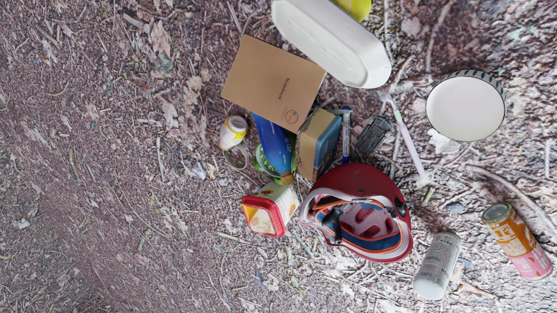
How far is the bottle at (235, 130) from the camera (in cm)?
102.4
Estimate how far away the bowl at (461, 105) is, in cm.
64.3
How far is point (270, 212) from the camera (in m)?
0.981
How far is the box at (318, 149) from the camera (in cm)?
84.0
